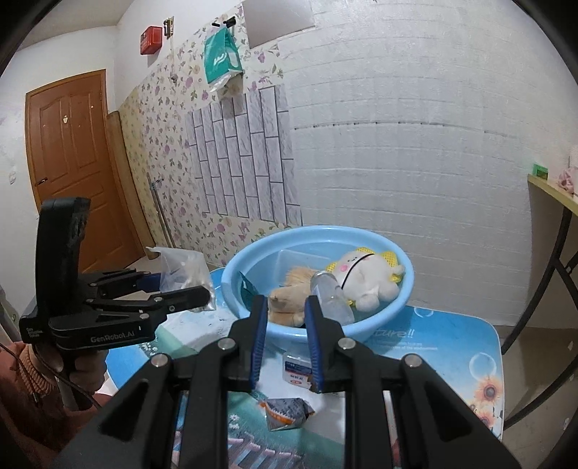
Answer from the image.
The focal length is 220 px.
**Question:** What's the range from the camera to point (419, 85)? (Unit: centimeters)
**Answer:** 45.6

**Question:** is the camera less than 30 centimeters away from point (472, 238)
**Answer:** nope

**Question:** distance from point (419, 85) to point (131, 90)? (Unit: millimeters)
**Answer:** 1905

